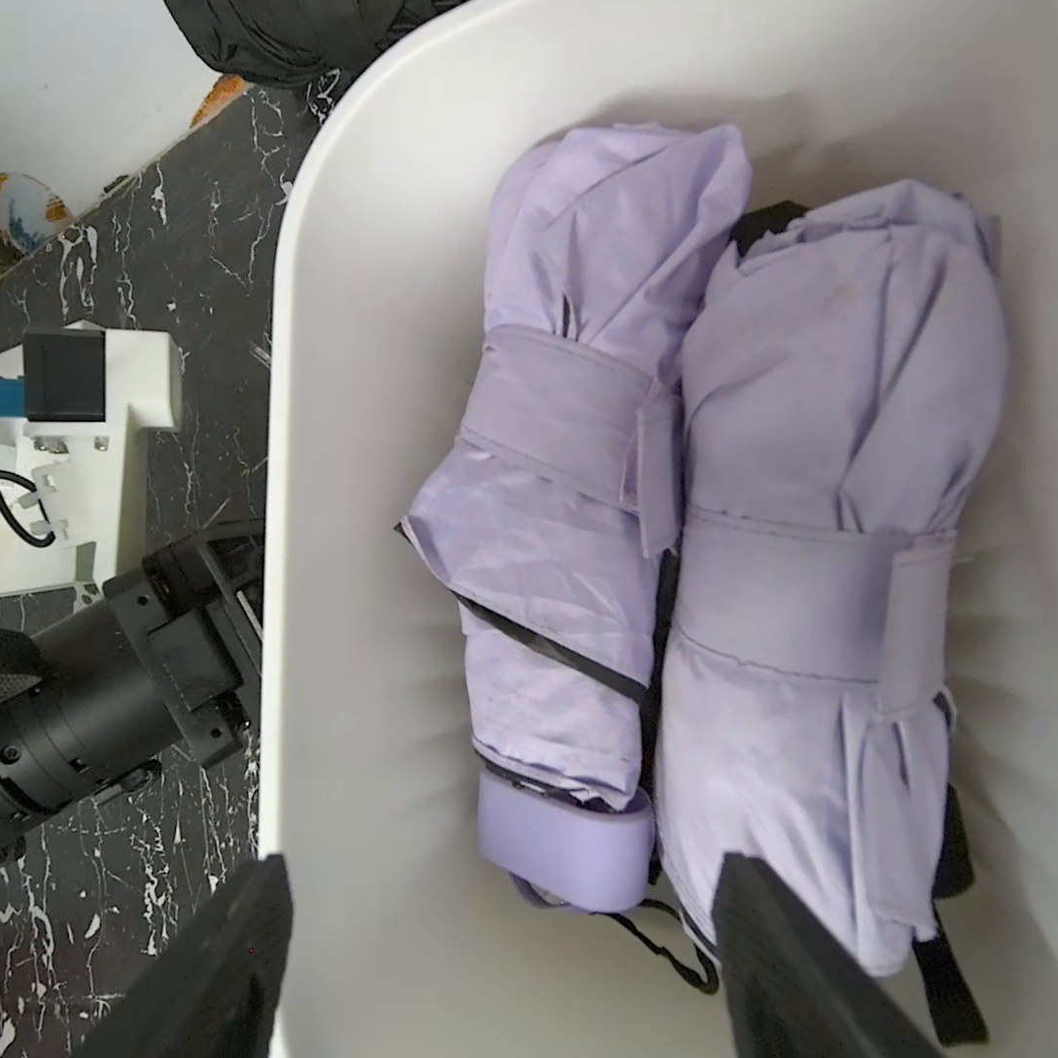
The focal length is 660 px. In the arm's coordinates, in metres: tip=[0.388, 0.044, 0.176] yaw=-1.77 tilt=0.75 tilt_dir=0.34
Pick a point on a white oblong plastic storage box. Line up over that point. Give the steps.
White oblong plastic storage box: at (896, 46)
Spot straight below the gripper: (633, 790)
Gap right in the picture: about 0.064 m
Gap up in the picture: about 0.151 m
Picture right, in the arm's axes = (cos(yaw), sin(yaw)) = (cos(-1.77), sin(-1.77)) = (-0.198, -0.980)
Picture up, in the arm's axes = (-sin(yaw), cos(yaw)) = (0.980, -0.198)
Move = gap right * picture right + gap up * picture up = 0.064 * (-0.198, -0.980) + 0.151 * (0.980, -0.198) = (0.135, -0.093) m
New position = tip + move = (0.388, 0.044) + (0.135, -0.093) = (0.523, -0.049) m
Length of the move = sqrt(0.135^2 + (-0.093)^2) = 0.164 m
Lined up to begin with (within 0.02 m)? 0.164 >= 0.02, so no
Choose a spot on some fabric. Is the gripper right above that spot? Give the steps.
Fabric: at (843, 349)
Spot straight below the gripper: (633, 790)
Gap right in the picture: about 0.049 m
Gap up in the picture: about 0.083 m
Picture right, in the arm's axes = (cos(yaw), sin(yaw)) = (cos(-1.77), sin(-1.77)) = (-0.198, -0.980)
Picture up, in the arm's axes = (-sin(yaw), cos(yaw)) = (0.980, -0.198)
Move = gap right * picture right + gap up * picture up = 0.049 * (-0.198, -0.980) + 0.083 * (0.980, -0.198) = (0.072, -0.064) m
New position = tip + move = (0.388, 0.044) + (0.072, -0.064) = (0.460, -0.020) m
Length of the move = sqrt(0.072^2 + (-0.064)^2) = 0.096 m
Lined up (within 0.02 m)? 0.096 >= 0.02, so no
